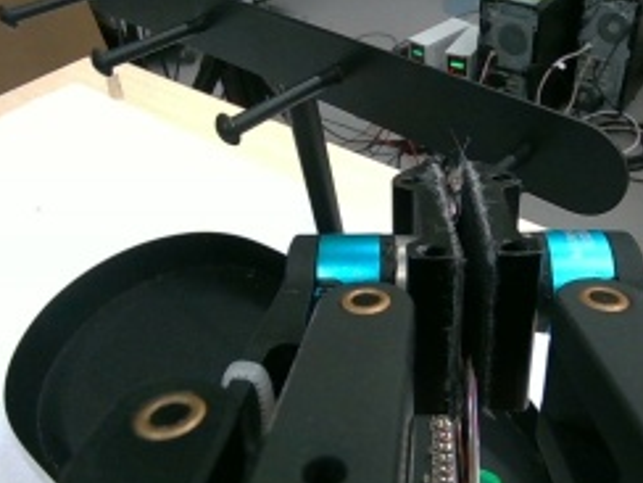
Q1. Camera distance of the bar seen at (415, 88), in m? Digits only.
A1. 0.154

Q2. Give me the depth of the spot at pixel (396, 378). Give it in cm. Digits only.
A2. 6.1

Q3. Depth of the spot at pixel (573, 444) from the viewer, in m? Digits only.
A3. 0.071

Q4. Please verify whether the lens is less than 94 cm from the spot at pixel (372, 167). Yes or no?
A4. yes

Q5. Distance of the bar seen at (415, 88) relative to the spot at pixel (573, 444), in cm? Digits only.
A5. 10.8

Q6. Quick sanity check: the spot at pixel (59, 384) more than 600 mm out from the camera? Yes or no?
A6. no

